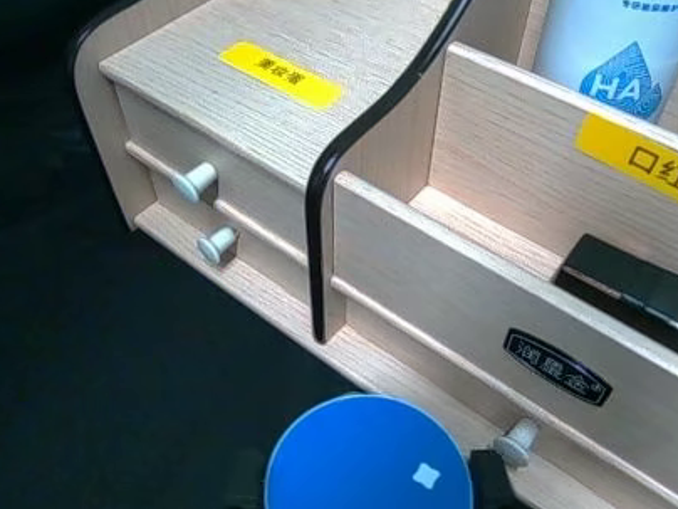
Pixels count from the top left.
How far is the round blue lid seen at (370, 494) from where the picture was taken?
Around 0.167 m.
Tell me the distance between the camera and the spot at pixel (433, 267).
Around 0.186 m.
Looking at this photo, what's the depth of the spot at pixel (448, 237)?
Around 0.178 m.
